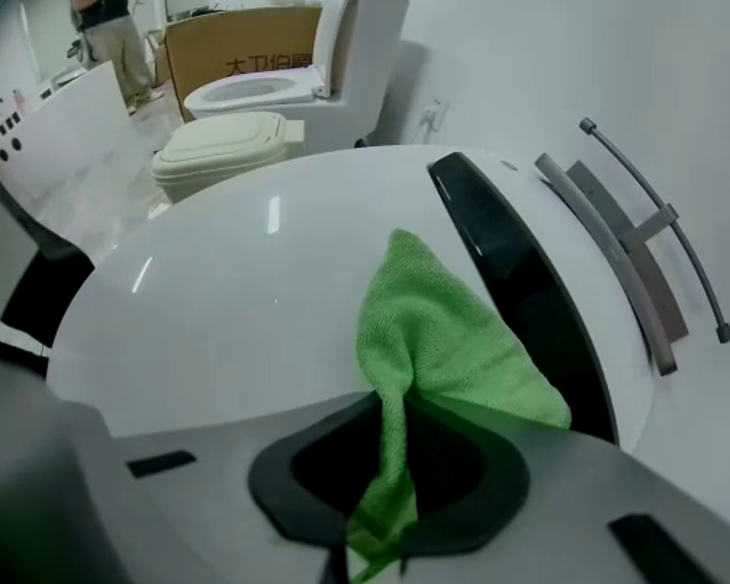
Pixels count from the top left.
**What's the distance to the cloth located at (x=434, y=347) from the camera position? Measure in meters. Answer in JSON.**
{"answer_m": 0.105}

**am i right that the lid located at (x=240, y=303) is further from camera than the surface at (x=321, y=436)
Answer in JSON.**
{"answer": true}

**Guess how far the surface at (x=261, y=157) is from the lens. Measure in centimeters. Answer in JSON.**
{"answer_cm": 34.7}

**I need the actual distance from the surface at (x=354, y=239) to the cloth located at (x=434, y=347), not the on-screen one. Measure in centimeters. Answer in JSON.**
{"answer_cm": 9.6}

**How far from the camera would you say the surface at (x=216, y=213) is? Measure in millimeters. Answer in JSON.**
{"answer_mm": 178}

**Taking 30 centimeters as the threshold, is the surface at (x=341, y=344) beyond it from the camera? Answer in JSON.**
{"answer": false}

